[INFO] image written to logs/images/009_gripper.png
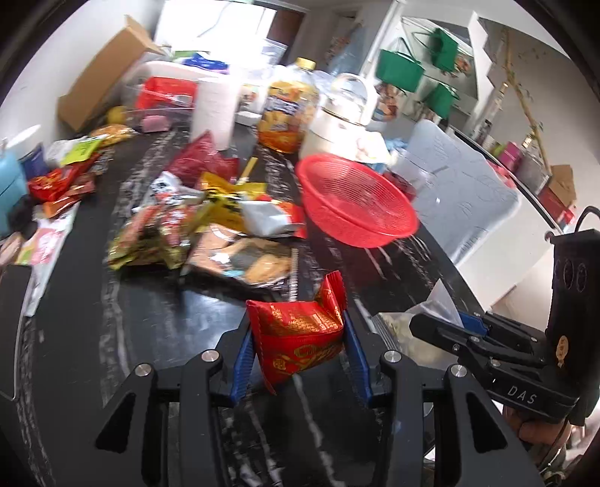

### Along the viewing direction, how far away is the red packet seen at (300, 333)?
Approx. 9.5 centimetres

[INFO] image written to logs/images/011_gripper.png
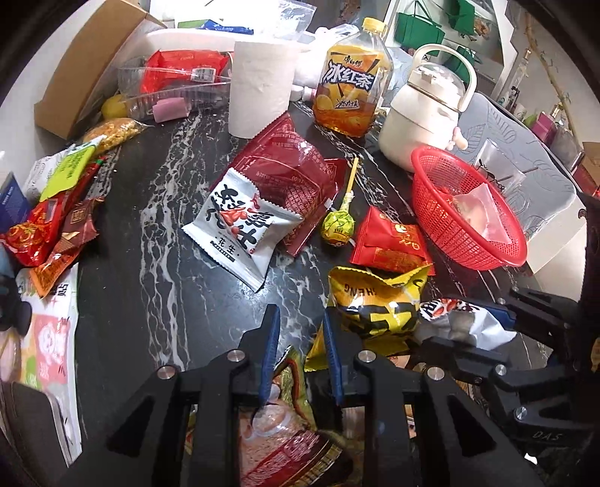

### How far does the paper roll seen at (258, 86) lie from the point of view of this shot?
Approx. 20.5 centimetres

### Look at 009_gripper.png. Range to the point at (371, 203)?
Approx. 37.4 centimetres

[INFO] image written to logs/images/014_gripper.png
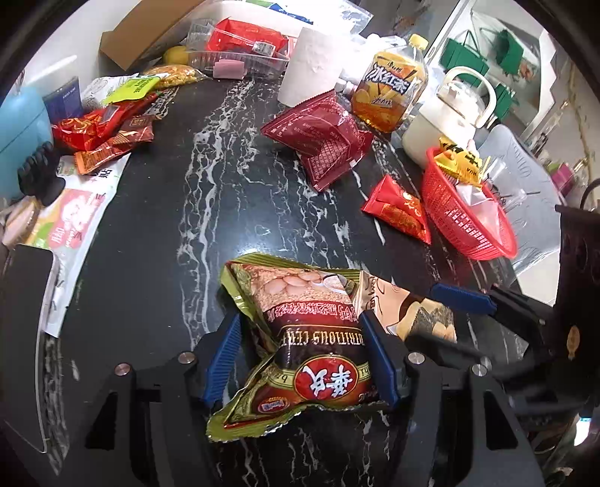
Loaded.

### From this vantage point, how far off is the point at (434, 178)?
Approx. 21.0 centimetres

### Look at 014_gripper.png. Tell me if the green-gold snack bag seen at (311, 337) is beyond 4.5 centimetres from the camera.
Yes

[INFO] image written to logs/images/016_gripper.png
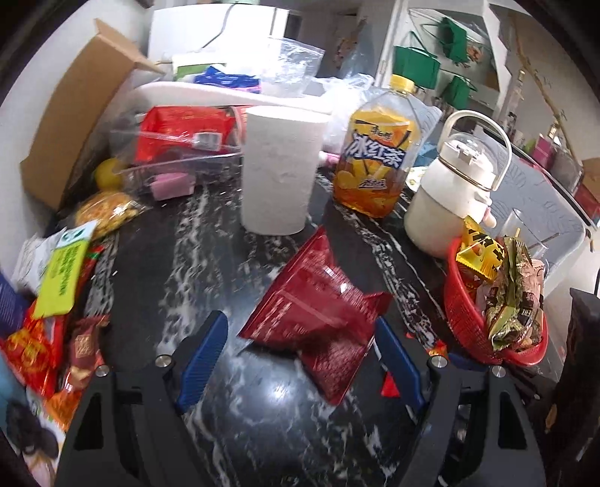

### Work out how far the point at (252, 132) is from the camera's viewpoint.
Approx. 17.9 centimetres

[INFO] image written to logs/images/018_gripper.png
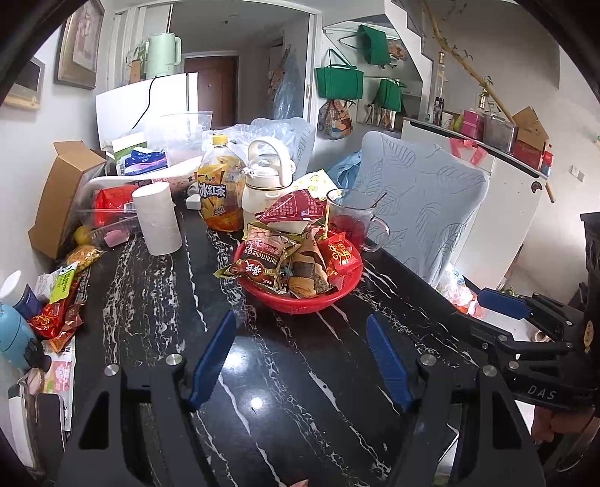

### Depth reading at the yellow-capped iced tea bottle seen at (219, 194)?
Approx. 41.6 centimetres

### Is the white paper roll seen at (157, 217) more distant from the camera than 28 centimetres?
Yes

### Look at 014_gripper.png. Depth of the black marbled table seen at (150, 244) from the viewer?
Approx. 12.9 centimetres

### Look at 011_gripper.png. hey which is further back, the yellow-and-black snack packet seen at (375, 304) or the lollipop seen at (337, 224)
The lollipop

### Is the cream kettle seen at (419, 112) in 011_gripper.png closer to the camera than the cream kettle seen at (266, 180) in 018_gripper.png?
Yes

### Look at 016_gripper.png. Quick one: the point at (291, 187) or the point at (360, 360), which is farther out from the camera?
The point at (291, 187)

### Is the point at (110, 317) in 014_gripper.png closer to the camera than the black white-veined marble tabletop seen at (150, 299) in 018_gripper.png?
Yes

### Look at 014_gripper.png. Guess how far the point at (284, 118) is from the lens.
Approx. 20.1 centimetres

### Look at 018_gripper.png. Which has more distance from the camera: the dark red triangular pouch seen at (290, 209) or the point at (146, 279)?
The point at (146, 279)

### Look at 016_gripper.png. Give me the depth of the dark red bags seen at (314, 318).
Approx. 13.9 centimetres

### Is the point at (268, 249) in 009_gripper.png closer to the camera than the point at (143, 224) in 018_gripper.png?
Yes

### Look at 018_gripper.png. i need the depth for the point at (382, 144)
Approx. 66.2 centimetres

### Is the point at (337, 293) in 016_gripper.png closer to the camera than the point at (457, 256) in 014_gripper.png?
Yes

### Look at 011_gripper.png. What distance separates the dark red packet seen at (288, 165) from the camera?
Approx. 15.5 centimetres

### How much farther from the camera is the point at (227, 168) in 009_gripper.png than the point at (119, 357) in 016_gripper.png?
13.3 centimetres

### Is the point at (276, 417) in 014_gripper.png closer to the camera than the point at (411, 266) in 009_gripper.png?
Yes

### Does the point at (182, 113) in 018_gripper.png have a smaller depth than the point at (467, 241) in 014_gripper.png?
No

